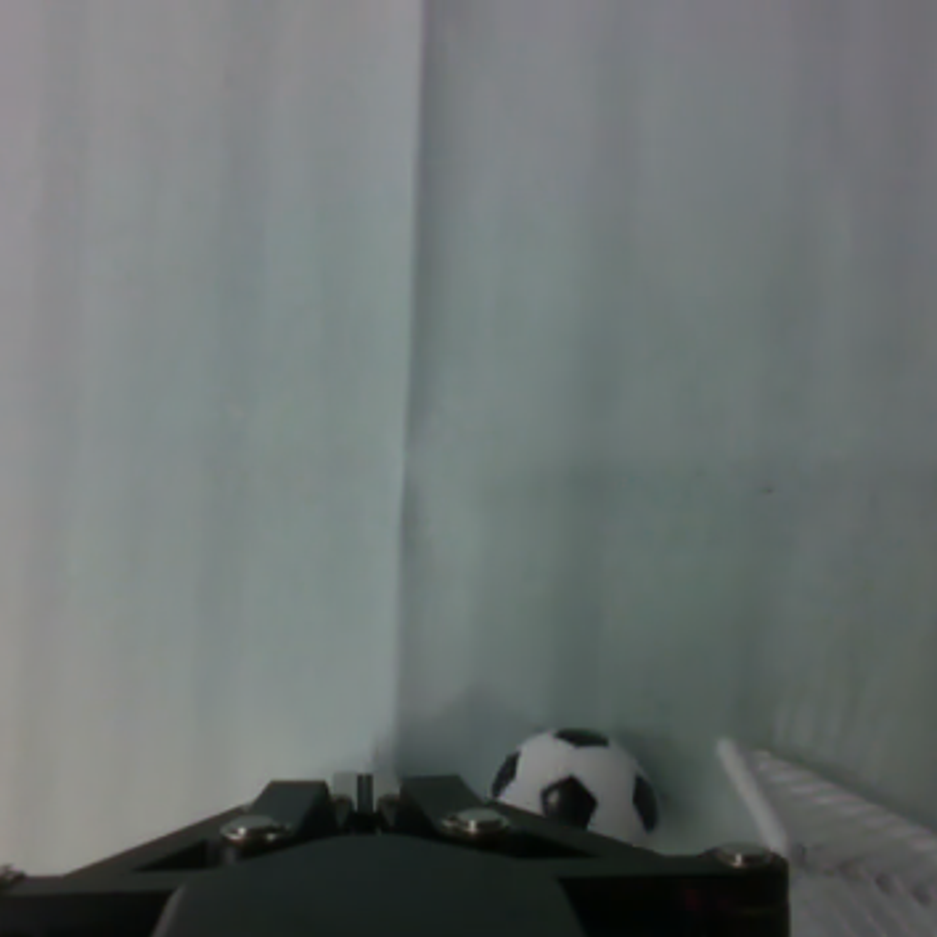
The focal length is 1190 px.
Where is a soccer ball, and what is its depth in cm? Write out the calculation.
Position in the image: (570, 776)
Edge pixels: (508, 754), (654, 802)
Span in the image = sqrt((654 - 508)^2 + (802 - 754)^2) = 154 px
Actual span ≈ 3.0 cm
Distance = focal length * actual span / span in the image = 1190 * 3.0 / 154 = 23.2 cm
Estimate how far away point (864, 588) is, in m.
0.249
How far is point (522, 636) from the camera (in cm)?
25.5
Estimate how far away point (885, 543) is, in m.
0.248
